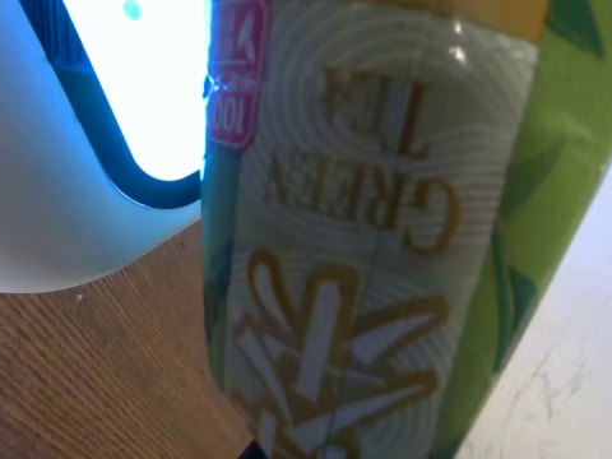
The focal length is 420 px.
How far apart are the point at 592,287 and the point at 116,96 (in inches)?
9.43

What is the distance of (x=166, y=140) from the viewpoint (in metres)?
0.102

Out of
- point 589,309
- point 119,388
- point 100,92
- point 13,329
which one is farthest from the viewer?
point 589,309

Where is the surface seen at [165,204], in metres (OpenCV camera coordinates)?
(-0.034, -0.006, 0.103)

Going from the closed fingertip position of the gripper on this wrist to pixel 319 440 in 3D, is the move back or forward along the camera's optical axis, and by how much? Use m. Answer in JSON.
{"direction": "back", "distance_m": 0.036}

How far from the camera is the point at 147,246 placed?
4.11 inches

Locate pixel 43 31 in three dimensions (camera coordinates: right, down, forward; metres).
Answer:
(-0.045, -0.034, 0.076)

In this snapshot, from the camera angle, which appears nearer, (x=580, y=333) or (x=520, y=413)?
(x=580, y=333)

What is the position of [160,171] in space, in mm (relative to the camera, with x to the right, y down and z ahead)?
(-34, -14, 101)

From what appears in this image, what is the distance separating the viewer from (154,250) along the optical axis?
0.659 feet

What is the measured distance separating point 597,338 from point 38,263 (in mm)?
278

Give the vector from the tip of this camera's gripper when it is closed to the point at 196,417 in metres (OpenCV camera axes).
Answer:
(-0.071, 0.074, 0.149)

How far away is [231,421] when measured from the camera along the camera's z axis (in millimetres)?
281

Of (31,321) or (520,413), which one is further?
(520,413)

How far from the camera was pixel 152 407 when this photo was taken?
0.209 m

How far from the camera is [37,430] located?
0.155m

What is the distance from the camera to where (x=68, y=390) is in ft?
0.542

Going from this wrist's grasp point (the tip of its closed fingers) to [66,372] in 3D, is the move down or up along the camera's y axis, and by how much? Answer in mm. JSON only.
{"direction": "down", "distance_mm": 20}

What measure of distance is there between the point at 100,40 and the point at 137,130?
0.019 m

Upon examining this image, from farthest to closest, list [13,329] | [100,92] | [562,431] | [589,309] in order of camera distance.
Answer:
[562,431] > [589,309] > [13,329] > [100,92]

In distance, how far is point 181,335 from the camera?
0.225 m

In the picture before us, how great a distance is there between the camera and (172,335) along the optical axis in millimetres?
218

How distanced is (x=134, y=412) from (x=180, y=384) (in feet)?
0.106

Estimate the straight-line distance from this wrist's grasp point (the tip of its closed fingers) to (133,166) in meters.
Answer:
0.067

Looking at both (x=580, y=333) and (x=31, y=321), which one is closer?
(x=31, y=321)

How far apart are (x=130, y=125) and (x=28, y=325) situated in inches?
3.81
